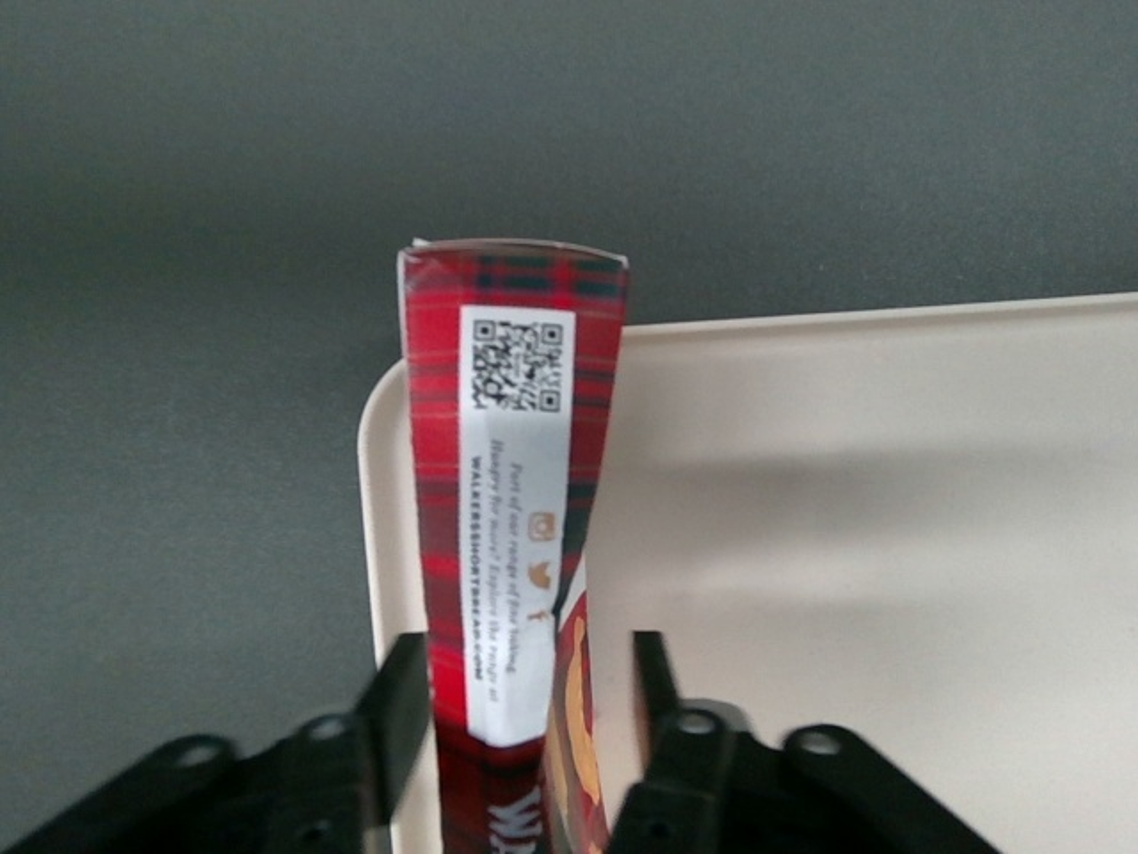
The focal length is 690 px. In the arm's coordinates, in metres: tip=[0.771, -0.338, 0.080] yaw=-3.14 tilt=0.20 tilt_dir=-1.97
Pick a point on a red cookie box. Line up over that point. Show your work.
Red cookie box: at (516, 516)
Where the gripper would land: (522, 657)
Error right in the image: about -0.001 m
Error up in the image: about 0.038 m
Image right, in the arm's axes = (cos(yaw), sin(yaw)) = (cos(-3.14), sin(-3.14)) = (-1.000, -0.002)
Image up, in the arm's axes = (-sin(yaw), cos(yaw)) = (0.002, -1.000)
Move = error right * image right + error up * image up = -0.001 * (-1.000, -0.002) + 0.038 * (0.002, -1.000) = (0.001, -0.038) m
Goal = tip + move = (0.771, -0.338) + (0.001, -0.038) = (0.772, -0.376) m
Length of the move = sqrt(0.001^2 + (-0.038)^2) = 0.038 m
Lined up already (within 0.02 m)? 0.038 >= 0.02, so no
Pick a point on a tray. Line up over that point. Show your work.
Tray: at (854, 534)
Where the gripper would land: (522, 657)
Error right in the image: about 0.117 m
Error up in the image: about 0.018 m
Image right, in the arm's axes = (cos(yaw), sin(yaw)) = (cos(-3.14), sin(-3.14)) = (-1.000, -0.002)
Image up, in the arm's axes = (-sin(yaw), cos(yaw)) = (0.002, -1.000)
Move = error right * image right + error up * image up = 0.117 * (-1.000, -0.002) + 0.018 * (0.002, -1.000) = (-0.117, -0.018) m
Goal = tip + move = (0.771, -0.338) + (-0.117, -0.018) = (0.654, -0.356) m
Length of the move = sqrt((-0.117)^2 + (-0.018)^2) = 0.118 m
Lined up already (within 0.02 m)? 0.118 >= 0.02, so no
